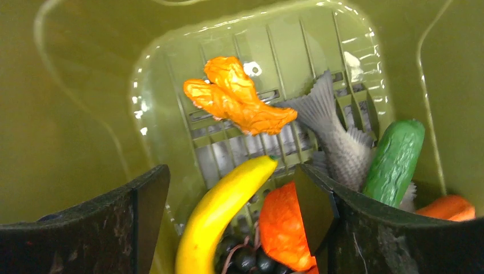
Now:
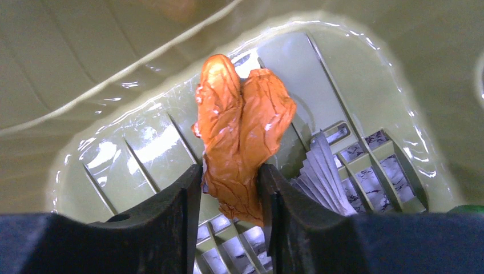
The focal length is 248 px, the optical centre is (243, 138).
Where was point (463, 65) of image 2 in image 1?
[413, 42]
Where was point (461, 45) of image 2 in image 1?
[414, 31]
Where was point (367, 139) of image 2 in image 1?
[352, 86]
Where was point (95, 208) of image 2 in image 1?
[165, 87]
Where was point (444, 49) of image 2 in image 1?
[406, 33]
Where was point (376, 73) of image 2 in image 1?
[367, 46]
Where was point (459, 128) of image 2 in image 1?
[405, 85]
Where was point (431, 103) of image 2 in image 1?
[394, 69]
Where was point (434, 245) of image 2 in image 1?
on the gripper
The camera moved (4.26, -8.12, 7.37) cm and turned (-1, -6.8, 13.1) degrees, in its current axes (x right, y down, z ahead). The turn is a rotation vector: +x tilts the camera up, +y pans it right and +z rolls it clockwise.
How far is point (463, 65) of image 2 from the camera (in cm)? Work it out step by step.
Same point in image 1: (413, 42)
Lens distortion: small
Without the rotation = (413, 42) rotated by (1, 6.8, -13.1) degrees = (431, -15)
Parallax in y = -15 - 65 = -80 px
Pixels from centre = -15 - 138 = -153 px
Depth = (focal length * move down - pixels from centre * move ahead) / parallax = (248 * (-8.12) - (-153) * 7.37) / (-80) = (-2013.76 - (-1127.61)) / (-80) = -886.15 / (-80) = 11.1 cm
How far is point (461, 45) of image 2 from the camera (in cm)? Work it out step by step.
Same point in image 1: (414, 31)
Lens distortion: small
Without the rotation = (414, 31) rotated by (1, 6.8, -13.1) degrees = (430, -27)
Parallax in y = -27 - 45 = -72 px
Pixels from centre = -27 - 138 = -165 px
Depth = (focal length * move down - pixels from centre * move ahead) / parallax = (248 * (-8.12) - (-165) * 7.37) / (-72) = (-2013.76 - (-1216.05)) / (-72) = -797.71 / (-72) = 11.1 cm
